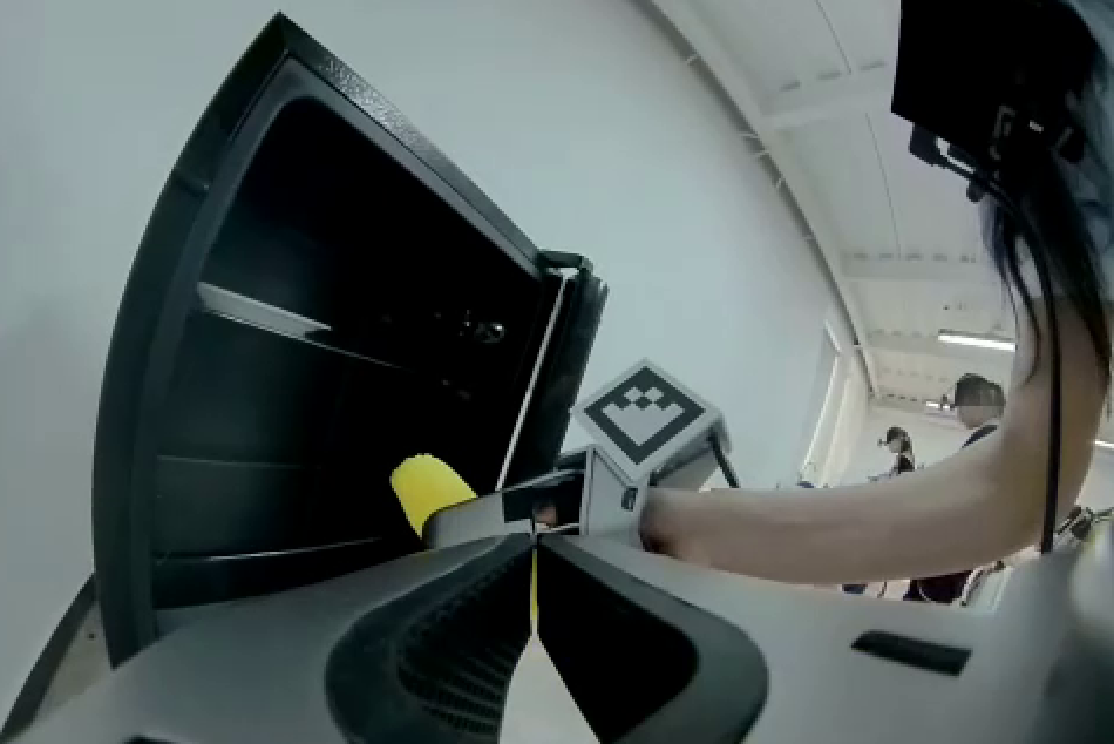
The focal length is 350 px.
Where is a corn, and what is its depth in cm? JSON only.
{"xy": [428, 491], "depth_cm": 24.1}
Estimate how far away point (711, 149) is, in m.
1.62
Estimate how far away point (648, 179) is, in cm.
137.4
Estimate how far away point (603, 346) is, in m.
1.32
